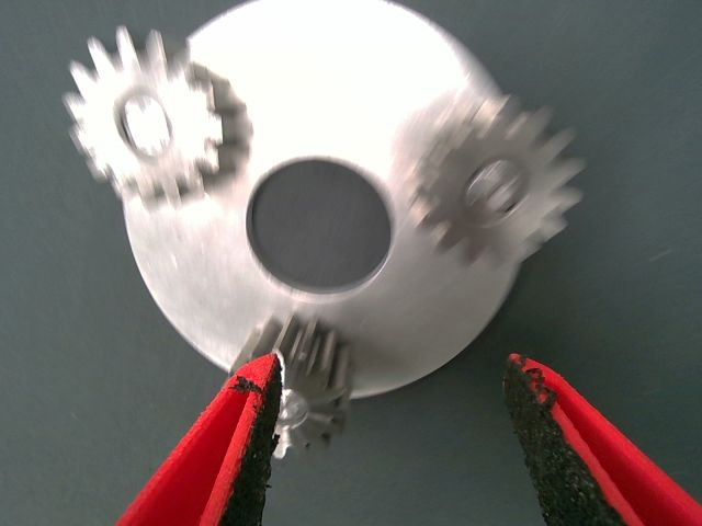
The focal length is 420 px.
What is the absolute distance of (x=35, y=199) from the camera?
15.8 cm

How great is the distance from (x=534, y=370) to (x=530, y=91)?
0.090 m

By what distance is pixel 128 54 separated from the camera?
120 millimetres

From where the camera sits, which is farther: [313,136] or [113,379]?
[113,379]

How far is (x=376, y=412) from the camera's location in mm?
174

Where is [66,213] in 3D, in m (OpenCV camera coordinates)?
(-0.112, -0.017, 0.160)

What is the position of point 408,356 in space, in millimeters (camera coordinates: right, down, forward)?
(19, 38, 162)

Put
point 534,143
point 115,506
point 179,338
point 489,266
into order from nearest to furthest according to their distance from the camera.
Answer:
point 534,143 < point 489,266 < point 179,338 < point 115,506

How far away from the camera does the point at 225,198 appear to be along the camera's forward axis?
14.3cm

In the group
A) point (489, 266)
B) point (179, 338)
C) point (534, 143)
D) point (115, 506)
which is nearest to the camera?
point (534, 143)

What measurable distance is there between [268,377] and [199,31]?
0.351ft

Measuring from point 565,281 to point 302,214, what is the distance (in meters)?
0.099

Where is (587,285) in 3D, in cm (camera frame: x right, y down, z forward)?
(8.5, 1.0, 15.5)

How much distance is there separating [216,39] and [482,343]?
5.42 inches

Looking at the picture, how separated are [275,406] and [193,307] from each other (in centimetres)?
8.3

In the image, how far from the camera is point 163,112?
12.0 cm

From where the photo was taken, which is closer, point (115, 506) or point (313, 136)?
point (313, 136)

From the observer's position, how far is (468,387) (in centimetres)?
16.8

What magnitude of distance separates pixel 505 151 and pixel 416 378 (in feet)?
0.302

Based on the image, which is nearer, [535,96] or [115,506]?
[535,96]

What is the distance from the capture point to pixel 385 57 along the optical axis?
0.126 metres

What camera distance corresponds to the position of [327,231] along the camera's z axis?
0.491 feet

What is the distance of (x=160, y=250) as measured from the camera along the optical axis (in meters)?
0.152
